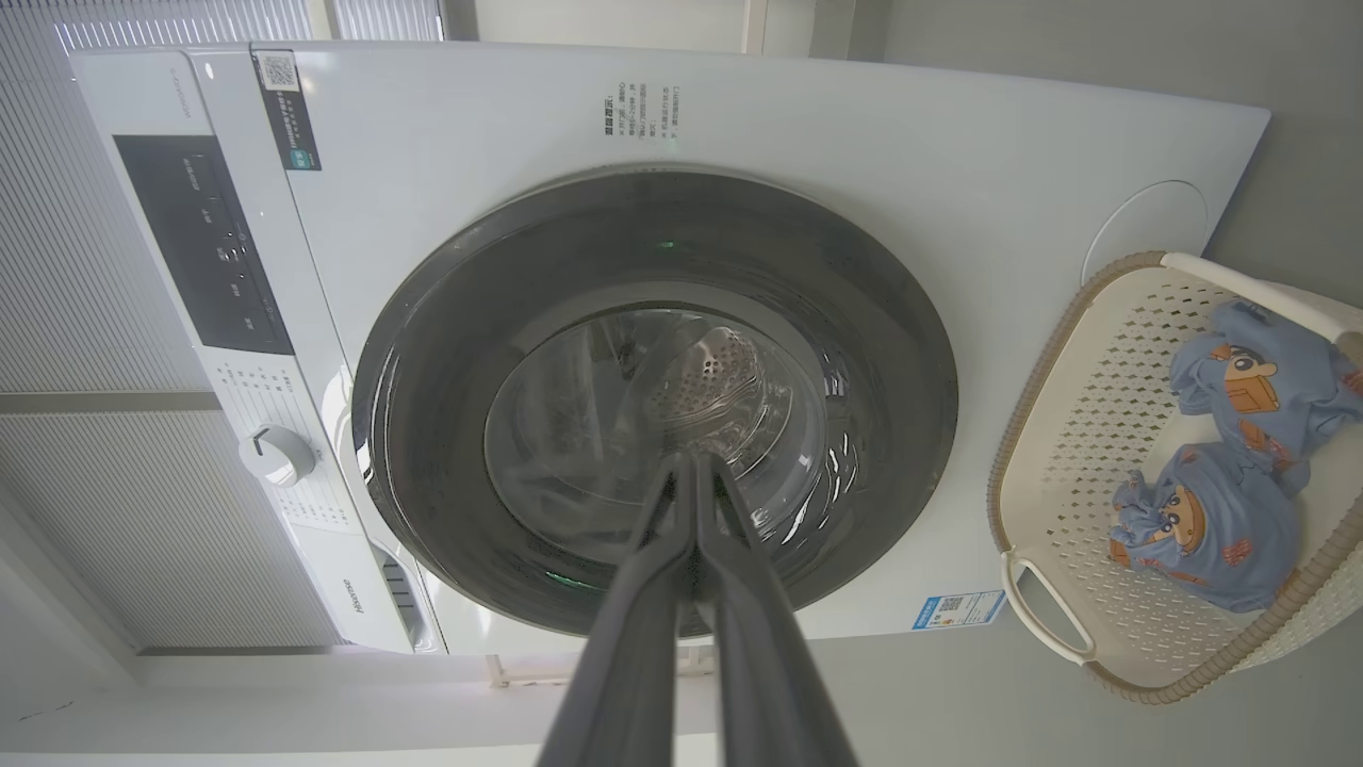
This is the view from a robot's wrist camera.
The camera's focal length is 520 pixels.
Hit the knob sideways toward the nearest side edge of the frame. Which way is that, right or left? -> Left.
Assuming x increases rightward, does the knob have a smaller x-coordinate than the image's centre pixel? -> Yes.
